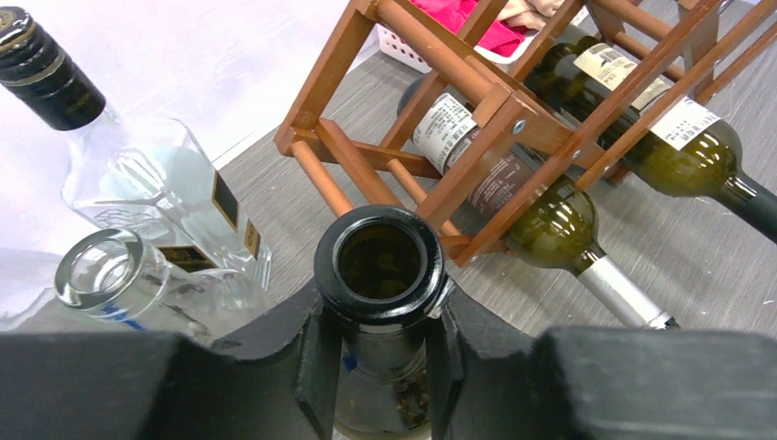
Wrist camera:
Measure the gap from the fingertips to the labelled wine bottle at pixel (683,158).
Estimated at 31.4cm.
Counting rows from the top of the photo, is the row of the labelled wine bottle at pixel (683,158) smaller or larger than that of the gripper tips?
The row number is smaller for the labelled wine bottle at pixel (683,158).
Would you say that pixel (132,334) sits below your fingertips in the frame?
Yes.
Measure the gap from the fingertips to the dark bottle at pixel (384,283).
Estimated at 1.6cm.
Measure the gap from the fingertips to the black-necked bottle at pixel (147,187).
Estimated at 16.4cm.
